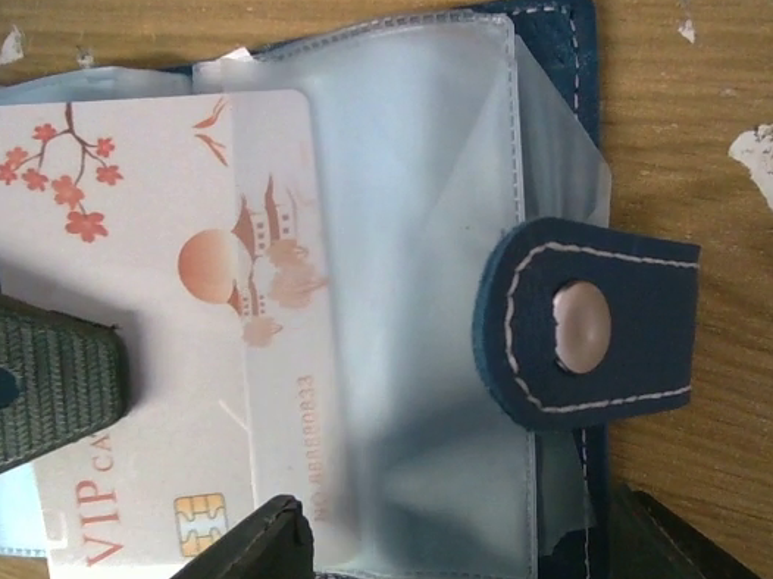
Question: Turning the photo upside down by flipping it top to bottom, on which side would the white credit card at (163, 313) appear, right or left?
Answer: left

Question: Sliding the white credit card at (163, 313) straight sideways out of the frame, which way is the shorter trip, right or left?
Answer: left

